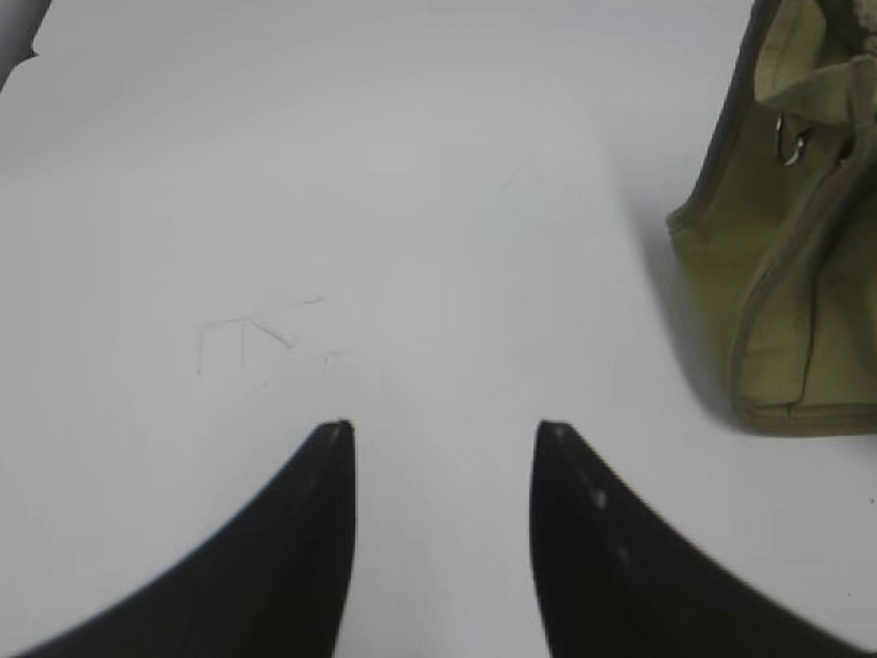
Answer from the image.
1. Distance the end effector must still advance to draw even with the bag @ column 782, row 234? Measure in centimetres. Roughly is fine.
21
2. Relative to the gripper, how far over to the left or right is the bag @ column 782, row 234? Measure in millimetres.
155 right
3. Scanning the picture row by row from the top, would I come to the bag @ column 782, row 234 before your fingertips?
yes
